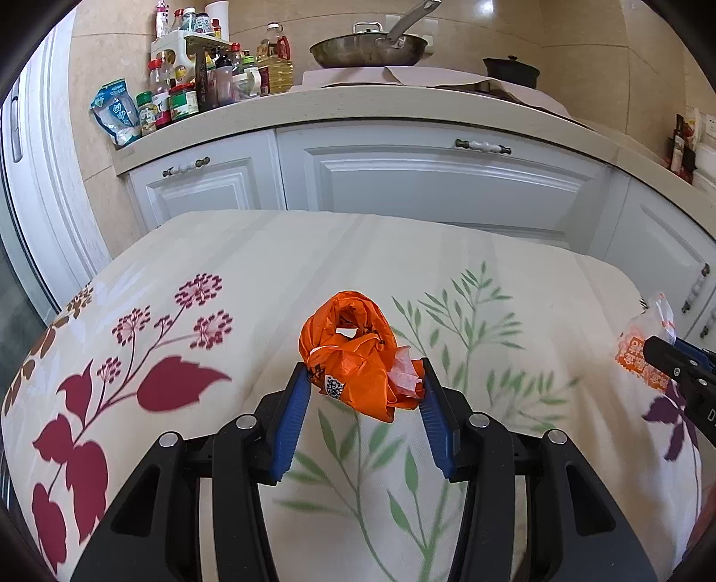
nearer the camera, the flowered tablecloth at (251, 278) or the counter at (358, 107):
the flowered tablecloth
nearer the camera, point (442, 340) or the crumpled orange plastic bag at (358, 353):
the crumpled orange plastic bag at (358, 353)
nearer the camera, point (449, 524) or point (439, 203):
point (449, 524)
nearer the camera, point (181, 442) or point (444, 136):
point (181, 442)
point (545, 170) depth value:
0.448 metres
